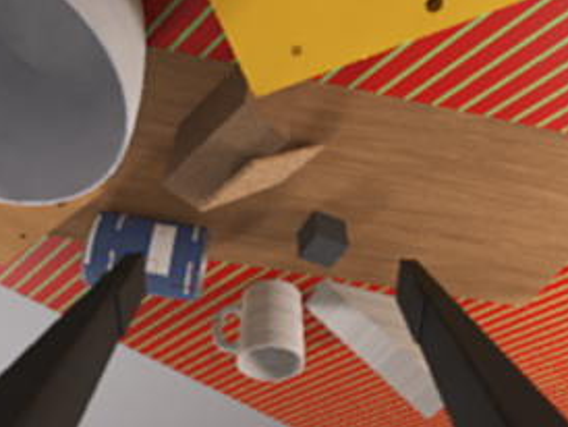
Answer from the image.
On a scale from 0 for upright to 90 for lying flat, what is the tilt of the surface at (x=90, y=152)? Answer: 7°
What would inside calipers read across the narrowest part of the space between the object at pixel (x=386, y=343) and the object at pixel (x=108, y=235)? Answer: 13.7 centimetres
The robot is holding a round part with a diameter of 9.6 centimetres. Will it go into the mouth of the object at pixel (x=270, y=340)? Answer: no
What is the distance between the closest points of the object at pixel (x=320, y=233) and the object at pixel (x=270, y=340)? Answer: 7.6 centimetres
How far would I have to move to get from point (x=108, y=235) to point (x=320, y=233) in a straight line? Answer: 19.3 centimetres
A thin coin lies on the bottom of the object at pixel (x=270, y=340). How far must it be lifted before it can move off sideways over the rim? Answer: 8.0 centimetres
